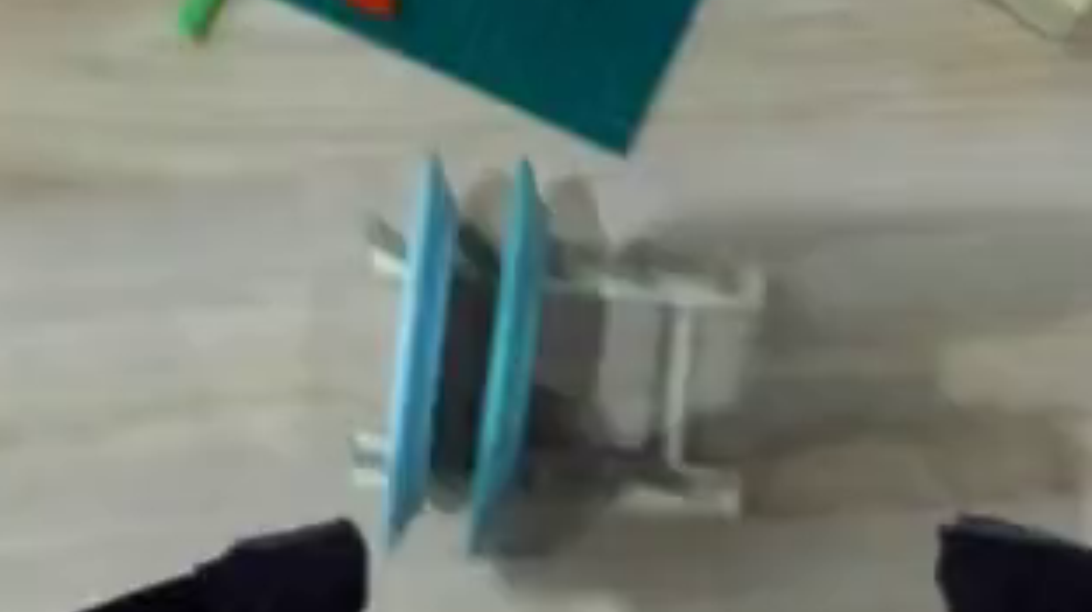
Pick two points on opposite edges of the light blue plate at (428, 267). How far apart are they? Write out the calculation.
Actual size ≈ 10.0 cm
Opposite edges: (398, 544), (439, 165)
Size in the image = √((439 − 398)² + (544 − 165)²) = 381 px
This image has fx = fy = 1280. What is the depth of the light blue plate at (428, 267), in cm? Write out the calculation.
Distance from the camera = focal length × actual size ÷ size in the image = 1280 × 10.0 ÷ 381 = 33.6 cm
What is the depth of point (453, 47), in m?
0.424
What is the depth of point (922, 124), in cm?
42.2
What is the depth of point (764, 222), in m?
0.425
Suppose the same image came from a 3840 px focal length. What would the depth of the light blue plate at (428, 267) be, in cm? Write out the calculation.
Distance from the camera = focal length × actual size ÷ size in the image = 3840 × 10.0 ÷ 381 = 100.8 cm
